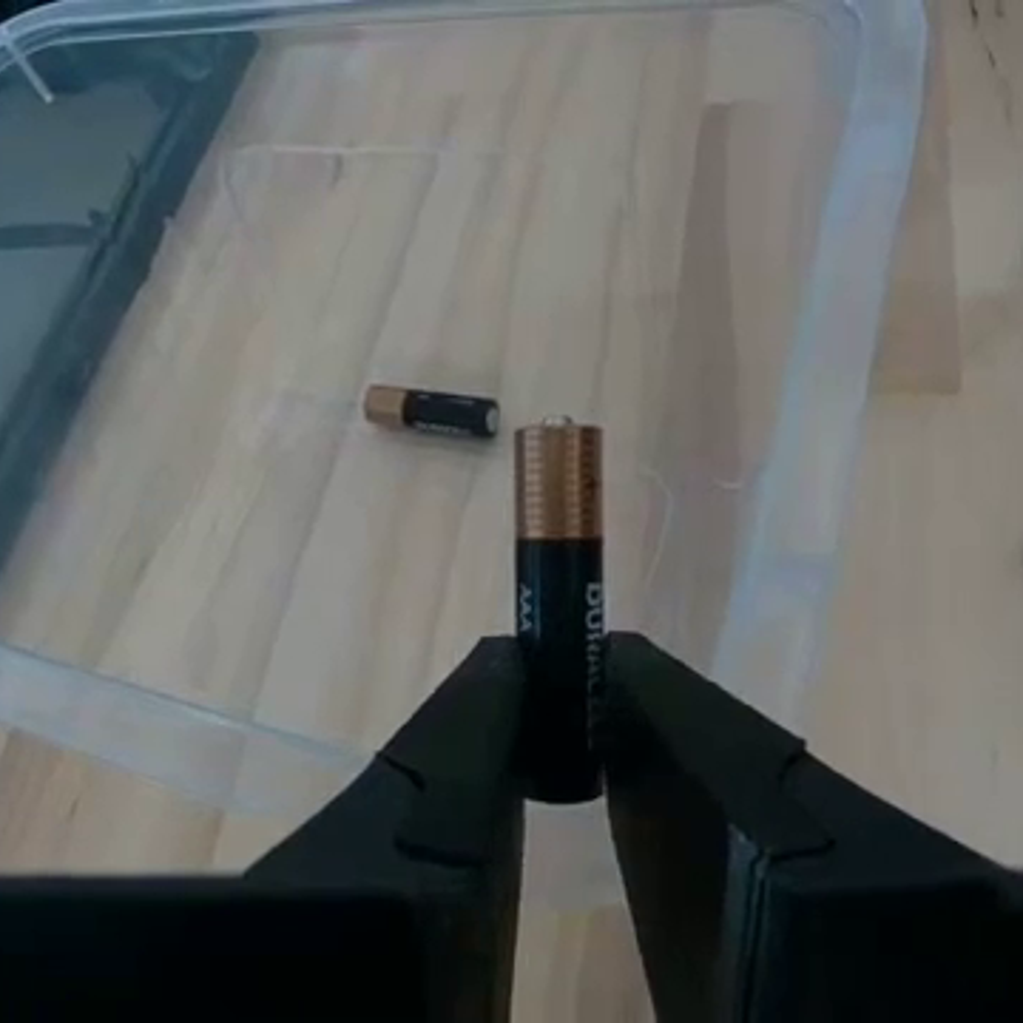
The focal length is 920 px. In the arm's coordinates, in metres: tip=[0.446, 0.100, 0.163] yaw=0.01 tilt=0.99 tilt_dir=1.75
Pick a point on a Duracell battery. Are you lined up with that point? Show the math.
Duracell battery: pixel (555, 444)
Where the gripper would land if lowered straight down: (548, 680)
Gap right in the picture ≈ 0.005 m
Gap up in the picture ≈ 0.018 m
Picture right, in the arm's axes = (cos(yaw), sin(yaw)) = (cos(0.01), sin(0.01)) = (1.000, 0.010)
Picture up, in the arm's axes = (-sin(yaw), cos(yaw)) = (-0.010, 1.000)
Move = gap right × picture right + gap up × picture up = 0.005 × (1.000, 0.010) + 0.018 × (-0.010, 1.000) = (0.005, 0.018) m
Goal = tip + move = (0.446, 0.100) + (0.005, 0.018) = (0.451, 0.118) m
Distance to move = √(0.005² + 0.018²) = 0.019 m
Lined up (within 0.02 m)? 0.019 < 0.02, so yes
